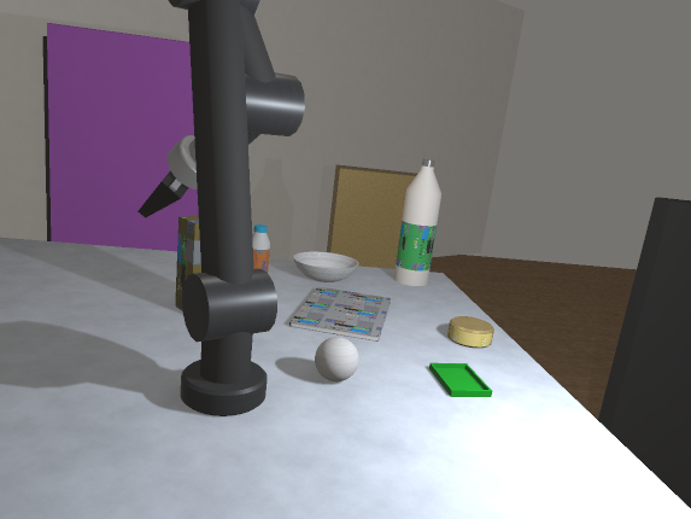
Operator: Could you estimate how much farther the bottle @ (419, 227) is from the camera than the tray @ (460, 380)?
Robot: 19.1 in
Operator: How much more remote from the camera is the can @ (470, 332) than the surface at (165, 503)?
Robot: 19.2 in
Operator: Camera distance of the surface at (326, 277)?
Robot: 51.9 in
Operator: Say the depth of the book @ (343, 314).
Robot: 43.8 in
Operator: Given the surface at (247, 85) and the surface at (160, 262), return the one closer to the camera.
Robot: the surface at (247, 85)
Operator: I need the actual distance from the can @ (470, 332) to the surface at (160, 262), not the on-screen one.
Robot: 29.9 in
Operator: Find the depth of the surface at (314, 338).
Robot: 39.4 in
